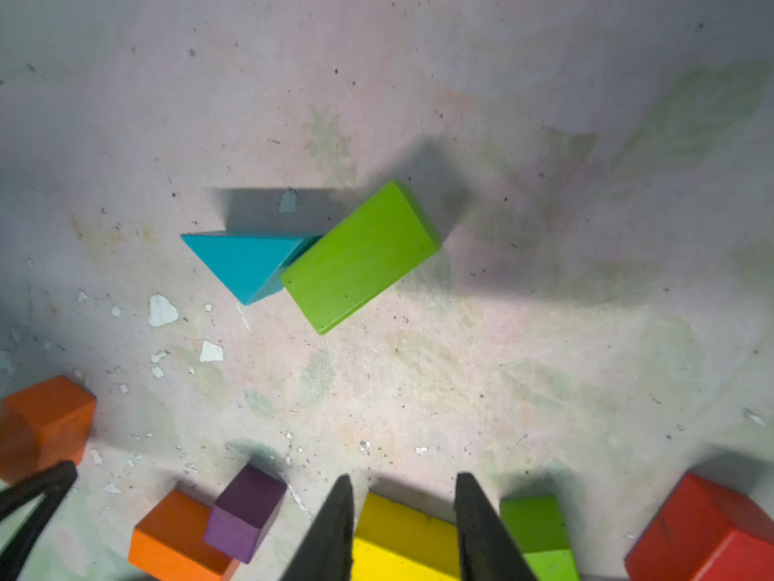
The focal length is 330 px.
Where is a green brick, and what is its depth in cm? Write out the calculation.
Location: (385, 238)
Endpoints: (336, 226), (384, 289)
Size in the image = √((384 − 336)² + (289 − 226)²) = 79 px
True size ≈ 2.9 cm
Depth = focal length × true size / size in the image = 330 × 2.9 / 79 = 12.1 cm
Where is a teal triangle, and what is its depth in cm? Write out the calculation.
Location: (246, 261)
Endpoints: (247, 304), (250, 235)
Size in the image = √((250 − 247)² + (304 − 235)²) = 69 px
True size ≈ 2.8 cm
Depth = focal length × true size / size in the image = 330 × 2.8 / 69 = 13.4 cm
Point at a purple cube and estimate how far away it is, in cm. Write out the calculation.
Location: (243, 515)
Endpoints: (216, 499), (270, 526)
Size in the image = √((270 − 216)² + (526 − 499)²) = 60 px
True size ≈ 3.2 cm
Depth = focal length × true size / size in the image = 330 × 3.2 / 60 = 17.6 cm
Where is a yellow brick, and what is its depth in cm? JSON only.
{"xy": [404, 543], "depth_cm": 16.7}
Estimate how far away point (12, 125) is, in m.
0.176
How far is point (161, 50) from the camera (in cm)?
15.2
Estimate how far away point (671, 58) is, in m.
0.119
